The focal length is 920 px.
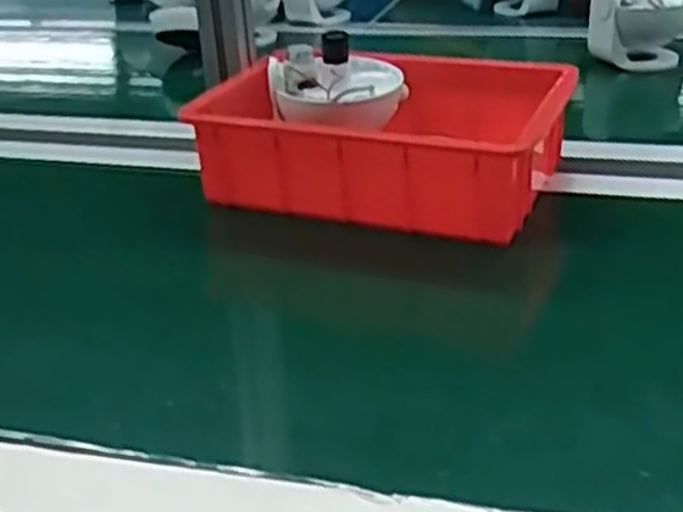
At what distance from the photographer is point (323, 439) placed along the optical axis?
879 millimetres

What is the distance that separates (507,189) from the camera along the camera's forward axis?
2.206ft

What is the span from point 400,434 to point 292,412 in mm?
119

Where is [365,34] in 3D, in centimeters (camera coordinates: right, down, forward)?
(3.2, -30.2, 125.9)

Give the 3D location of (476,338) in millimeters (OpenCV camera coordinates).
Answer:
(117, 72, 803)

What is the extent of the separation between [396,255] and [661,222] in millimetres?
211

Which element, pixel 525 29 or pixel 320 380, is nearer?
pixel 320 380

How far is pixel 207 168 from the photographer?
75.6cm

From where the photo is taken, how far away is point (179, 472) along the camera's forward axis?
0.465 metres

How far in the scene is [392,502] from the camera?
17.73 inches

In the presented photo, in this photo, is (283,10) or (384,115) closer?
(384,115)

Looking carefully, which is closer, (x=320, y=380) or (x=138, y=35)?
(x=320, y=380)

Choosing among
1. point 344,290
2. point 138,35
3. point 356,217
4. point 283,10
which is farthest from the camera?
point 138,35

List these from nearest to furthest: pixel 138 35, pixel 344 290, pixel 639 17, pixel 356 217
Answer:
pixel 356 217 → pixel 344 290 → pixel 639 17 → pixel 138 35

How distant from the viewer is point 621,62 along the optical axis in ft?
3.457

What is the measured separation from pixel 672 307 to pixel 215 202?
14.54 inches

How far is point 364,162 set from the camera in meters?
0.697

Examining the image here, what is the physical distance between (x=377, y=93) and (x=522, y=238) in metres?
0.175

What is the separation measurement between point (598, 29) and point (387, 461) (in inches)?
21.49

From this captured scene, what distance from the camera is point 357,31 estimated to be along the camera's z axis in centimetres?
125.6

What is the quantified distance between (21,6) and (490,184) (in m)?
0.983

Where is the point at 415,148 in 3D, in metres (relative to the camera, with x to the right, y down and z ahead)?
(0.055, -0.080, 0.683)

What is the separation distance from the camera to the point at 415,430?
830mm
